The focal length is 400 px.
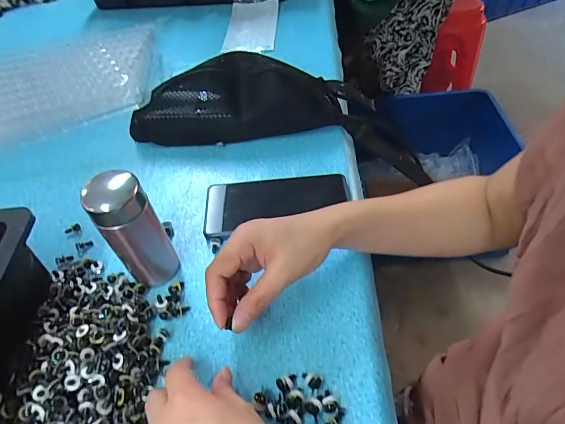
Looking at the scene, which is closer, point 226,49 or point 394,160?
point 394,160

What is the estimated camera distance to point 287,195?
473mm

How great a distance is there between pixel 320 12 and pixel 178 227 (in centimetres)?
63.1

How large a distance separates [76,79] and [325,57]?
558 mm

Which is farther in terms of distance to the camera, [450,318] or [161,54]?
[450,318]

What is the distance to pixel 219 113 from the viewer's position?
0.513m

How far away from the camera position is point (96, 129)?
0.529m

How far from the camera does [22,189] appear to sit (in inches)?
20.31

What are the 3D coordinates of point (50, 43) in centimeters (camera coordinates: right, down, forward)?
(-40.1, -29.1, 68.4)

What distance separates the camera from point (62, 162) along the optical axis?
53.2cm

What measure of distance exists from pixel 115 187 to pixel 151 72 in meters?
0.355

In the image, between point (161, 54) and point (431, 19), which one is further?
point (431, 19)

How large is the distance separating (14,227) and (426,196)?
0.390m

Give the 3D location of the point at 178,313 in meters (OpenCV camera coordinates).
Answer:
(-0.103, 0.100, 0.389)

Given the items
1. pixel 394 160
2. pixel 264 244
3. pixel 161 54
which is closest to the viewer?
pixel 264 244

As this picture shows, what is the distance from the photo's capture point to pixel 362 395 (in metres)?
0.329

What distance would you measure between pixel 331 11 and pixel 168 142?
0.539 metres

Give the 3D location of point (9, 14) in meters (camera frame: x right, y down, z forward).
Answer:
(-0.561, -0.406, 0.811)

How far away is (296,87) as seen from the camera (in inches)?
20.69

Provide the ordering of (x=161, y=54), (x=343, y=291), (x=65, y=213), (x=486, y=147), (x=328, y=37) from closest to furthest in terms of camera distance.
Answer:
(x=343, y=291) → (x=65, y=213) → (x=161, y=54) → (x=328, y=37) → (x=486, y=147)

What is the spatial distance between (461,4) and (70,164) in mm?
1286

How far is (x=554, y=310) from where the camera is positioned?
0.880 ft

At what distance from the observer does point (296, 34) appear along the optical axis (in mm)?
860
